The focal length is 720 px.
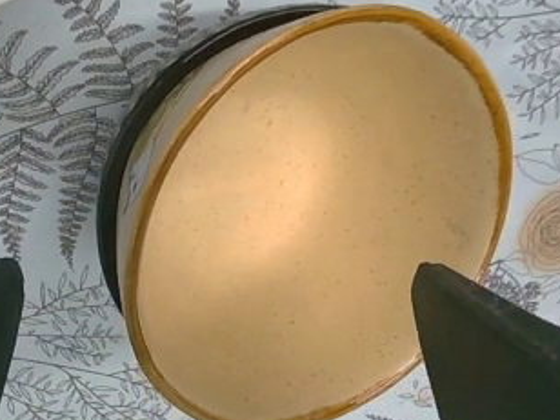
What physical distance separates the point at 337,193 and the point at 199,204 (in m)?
0.045

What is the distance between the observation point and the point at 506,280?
1.015 feet

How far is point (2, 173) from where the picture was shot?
22.3cm

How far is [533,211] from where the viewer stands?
30.0cm

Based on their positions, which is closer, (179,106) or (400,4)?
(179,106)

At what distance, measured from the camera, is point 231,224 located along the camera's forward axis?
0.738 feet

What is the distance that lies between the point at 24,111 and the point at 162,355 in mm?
97

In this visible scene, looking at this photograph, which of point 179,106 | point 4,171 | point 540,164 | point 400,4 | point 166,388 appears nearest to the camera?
point 179,106

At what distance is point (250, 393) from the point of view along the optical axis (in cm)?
19.5

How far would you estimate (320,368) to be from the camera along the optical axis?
0.213m

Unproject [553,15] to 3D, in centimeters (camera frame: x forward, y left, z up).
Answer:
(26.7, -10.0, 7.1)

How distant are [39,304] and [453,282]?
16.2cm

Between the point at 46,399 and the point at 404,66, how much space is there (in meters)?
0.177

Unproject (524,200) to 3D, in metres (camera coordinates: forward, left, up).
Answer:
(0.296, -0.098, 0.004)

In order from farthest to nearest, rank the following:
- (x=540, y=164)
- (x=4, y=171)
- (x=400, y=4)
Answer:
(x=540, y=164)
(x=400, y=4)
(x=4, y=171)

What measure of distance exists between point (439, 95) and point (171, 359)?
9.6 cm

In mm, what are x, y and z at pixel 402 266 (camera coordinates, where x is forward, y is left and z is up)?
(221, -37, -17)

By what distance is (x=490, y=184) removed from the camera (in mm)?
202

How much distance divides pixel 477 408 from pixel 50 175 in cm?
16.0

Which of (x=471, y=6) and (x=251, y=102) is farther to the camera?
(x=471, y=6)

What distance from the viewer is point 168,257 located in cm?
20.1

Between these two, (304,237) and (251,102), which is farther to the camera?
(304,237)

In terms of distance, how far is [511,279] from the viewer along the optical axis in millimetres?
310
